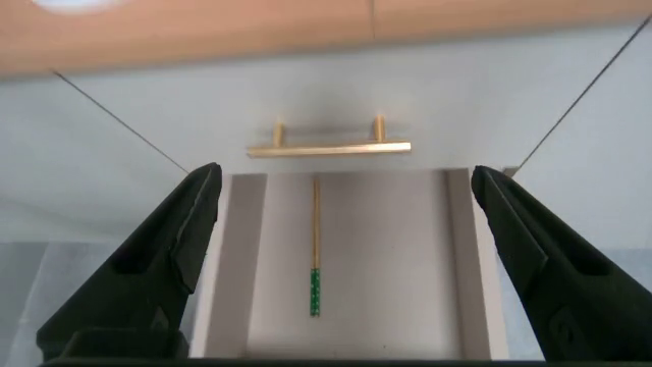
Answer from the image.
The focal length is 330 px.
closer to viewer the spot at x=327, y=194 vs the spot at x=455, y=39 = spot at x=455, y=39
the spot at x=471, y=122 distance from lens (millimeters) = 256
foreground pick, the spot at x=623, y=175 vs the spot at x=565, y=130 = spot at x=565, y=130
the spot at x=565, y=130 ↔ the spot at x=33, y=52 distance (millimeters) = 409
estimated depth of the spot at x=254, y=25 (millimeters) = 211
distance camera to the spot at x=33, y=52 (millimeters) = 240
